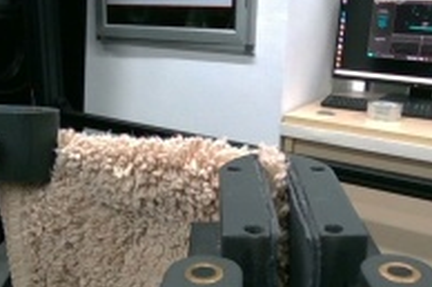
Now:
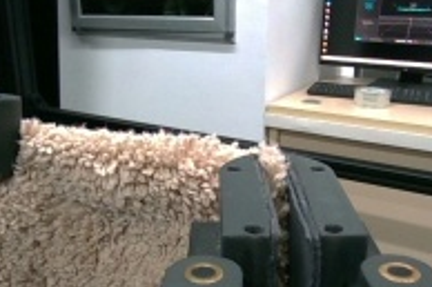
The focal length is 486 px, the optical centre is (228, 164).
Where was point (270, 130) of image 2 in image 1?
[285, 139]
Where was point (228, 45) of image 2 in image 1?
[247, 57]
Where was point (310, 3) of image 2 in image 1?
[326, 19]
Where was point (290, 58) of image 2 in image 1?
[306, 72]
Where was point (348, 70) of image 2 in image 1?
[359, 84]
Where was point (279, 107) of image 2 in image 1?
[295, 118]
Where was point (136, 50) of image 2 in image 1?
[159, 59]
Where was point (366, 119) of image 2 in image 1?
[376, 130]
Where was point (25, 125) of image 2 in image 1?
moved
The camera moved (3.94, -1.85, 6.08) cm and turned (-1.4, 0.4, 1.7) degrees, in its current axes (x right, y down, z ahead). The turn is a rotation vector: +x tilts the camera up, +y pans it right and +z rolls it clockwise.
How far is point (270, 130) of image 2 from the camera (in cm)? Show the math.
In image 1: (285, 139)
Lens distortion: small
Without the rotation = (285, 139) rotated by (1.4, -0.4, -1.7) degrees = (281, 125)
Disparity in x = 281 - 270 = 11 px
Pixels from centre = 281 - 228 = 53 px
Depth = (focal length * move right - pixels from centre * move ahead) / disparity = (486 * 3.94 - 53 * 6.08) / 11 = (1914.84 - 322.24) / 11 = 1592.6 / 11 = 144.8 cm
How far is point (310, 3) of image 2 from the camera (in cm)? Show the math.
In image 1: (326, 19)
Lens distortion: small
Without the rotation = (326, 19) rotated by (1.4, -0.4, -1.7) degrees = (319, 3)
Disparity in x = 319 - 310 = 9 px, too small to triangulate
Depth: about 157.1 cm
